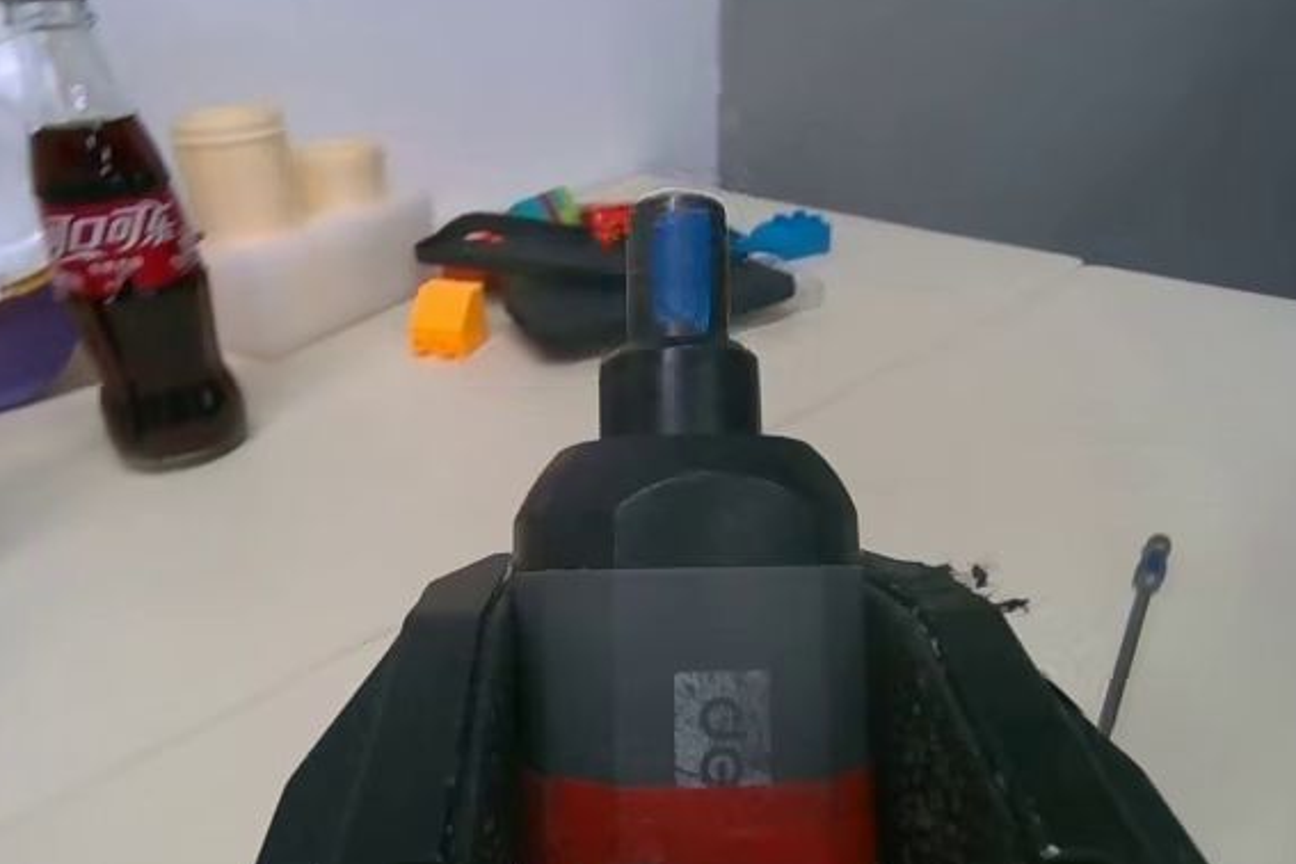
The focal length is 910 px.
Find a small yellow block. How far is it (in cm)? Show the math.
Position in the image: (446, 325)
Edge pixels: (412, 318), (485, 318)
Size in the image = 485 − 412 = 73 px
Real size ≈ 3.9 cm
Depth = focal length × real size / size in the image = 910 × 3.9 / 73 = 48.6 cm
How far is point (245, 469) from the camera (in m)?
0.392
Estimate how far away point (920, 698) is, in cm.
7.3
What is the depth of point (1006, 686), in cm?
6.8
